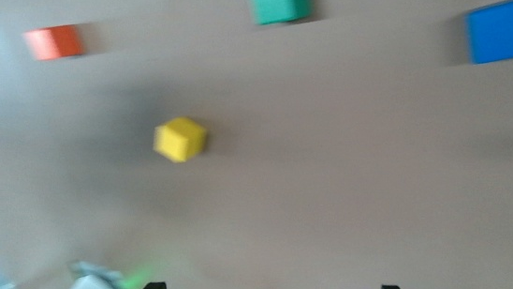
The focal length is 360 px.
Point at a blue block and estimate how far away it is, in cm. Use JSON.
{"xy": [502, 33], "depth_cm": 33.6}
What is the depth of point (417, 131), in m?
0.46
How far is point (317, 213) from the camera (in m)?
0.59
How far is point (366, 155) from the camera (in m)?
0.51
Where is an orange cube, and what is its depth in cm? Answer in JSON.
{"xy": [52, 42], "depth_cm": 61.7}
